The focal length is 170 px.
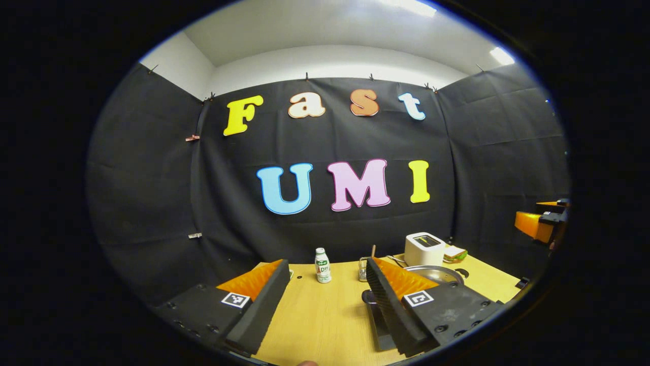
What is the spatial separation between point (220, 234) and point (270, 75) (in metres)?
1.410

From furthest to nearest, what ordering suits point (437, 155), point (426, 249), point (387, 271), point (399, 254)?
point (437, 155), point (399, 254), point (426, 249), point (387, 271)

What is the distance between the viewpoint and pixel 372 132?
0.930m

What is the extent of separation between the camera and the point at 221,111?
37.80 inches

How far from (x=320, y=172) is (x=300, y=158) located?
0.154 metres

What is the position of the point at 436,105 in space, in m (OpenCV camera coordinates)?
(0.882, -0.724, 0.913)

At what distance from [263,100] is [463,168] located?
151.6 cm

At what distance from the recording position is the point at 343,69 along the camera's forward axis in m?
0.976

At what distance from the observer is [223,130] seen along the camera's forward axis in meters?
0.939

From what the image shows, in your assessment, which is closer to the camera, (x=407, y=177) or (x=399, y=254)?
(x=399, y=254)

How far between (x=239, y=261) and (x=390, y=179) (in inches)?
44.05

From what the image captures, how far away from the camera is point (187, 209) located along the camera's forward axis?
0.811 metres

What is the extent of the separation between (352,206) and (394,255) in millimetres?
445

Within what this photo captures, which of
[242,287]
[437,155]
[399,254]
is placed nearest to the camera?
[242,287]

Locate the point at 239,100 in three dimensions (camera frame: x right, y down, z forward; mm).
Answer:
(-662, -738, 957)

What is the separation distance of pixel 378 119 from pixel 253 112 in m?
0.848

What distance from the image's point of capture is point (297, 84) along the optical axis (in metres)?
0.962

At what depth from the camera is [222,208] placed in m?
0.875

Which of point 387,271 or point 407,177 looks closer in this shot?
point 387,271

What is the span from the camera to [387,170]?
36.20 inches

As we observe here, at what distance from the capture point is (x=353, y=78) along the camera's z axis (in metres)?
0.940

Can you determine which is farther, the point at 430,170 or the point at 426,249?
the point at 430,170

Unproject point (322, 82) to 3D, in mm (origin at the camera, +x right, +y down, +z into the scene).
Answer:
(-22, -846, 948)
